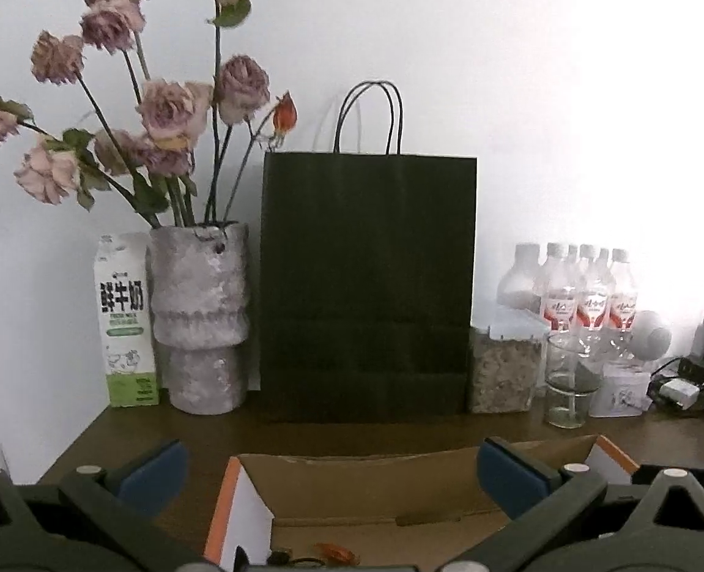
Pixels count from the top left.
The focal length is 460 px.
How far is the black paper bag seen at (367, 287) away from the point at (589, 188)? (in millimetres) 400 millimetres
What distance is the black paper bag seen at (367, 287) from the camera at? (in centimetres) 53.4 centimetres
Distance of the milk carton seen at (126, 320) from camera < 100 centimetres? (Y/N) Y
